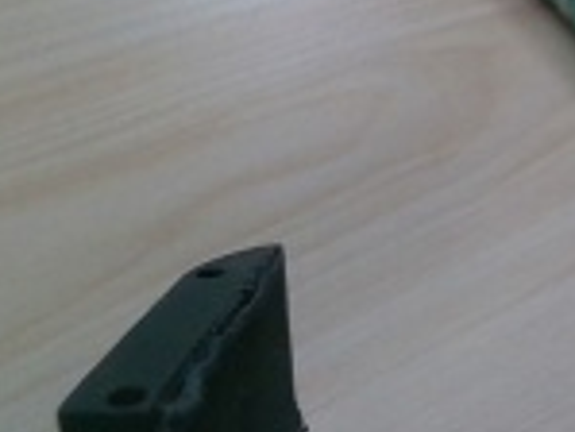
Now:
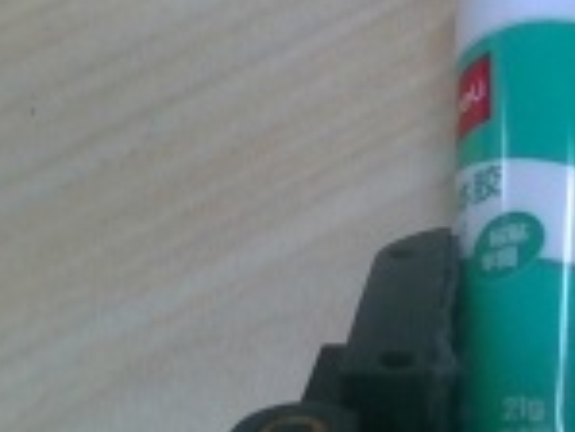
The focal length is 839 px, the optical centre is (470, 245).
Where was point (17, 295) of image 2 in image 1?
[303, 25]
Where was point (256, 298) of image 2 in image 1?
[432, 42]
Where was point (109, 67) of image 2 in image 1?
out of view
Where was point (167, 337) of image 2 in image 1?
[384, 52]
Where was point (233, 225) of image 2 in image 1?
[420, 10]
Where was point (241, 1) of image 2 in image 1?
out of view
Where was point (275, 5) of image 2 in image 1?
out of view
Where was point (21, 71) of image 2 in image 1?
out of view
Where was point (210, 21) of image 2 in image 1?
out of view
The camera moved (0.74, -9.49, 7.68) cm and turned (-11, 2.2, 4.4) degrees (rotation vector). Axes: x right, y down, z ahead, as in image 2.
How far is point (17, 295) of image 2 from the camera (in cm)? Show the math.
Same point in image 1: (303, 25)
Lens distortion: small
Corrected for the turn = (303, 25) rotated by (11, -2.2, -4.4) degrees = (231, -145)
Shift in y = -145 - 295 = -440 px
Pixels from centre = -145 - 245 = -390 px
Depth = (focal length × move down - pixels from centre × move ahead) / shift = (839 × (-9.49) - (-390) × 7.68) / (-440) = (-7962.11 - (-2995.2)) / (-440) = -4966.91 / (-440) = 11.3 cm
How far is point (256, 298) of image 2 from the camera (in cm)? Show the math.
Same point in image 1: (432, 42)
Lens distortion: small
Corrected for the turn = (432, 42) rotated by (11, -2.2, -4.4) degrees = (373, -135)
Shift in y = -135 - 298 = -433 px
Pixels from centre = -135 - 245 = -380 px
Depth = (focal length × move down - pixels from centre × move ahead) / shift = (839 × (-9.49) - (-380) × 7.68) / (-433) = (-7962.11 - (-2918.4)) / (-433) = -5043.71 / (-433) = 11.6 cm
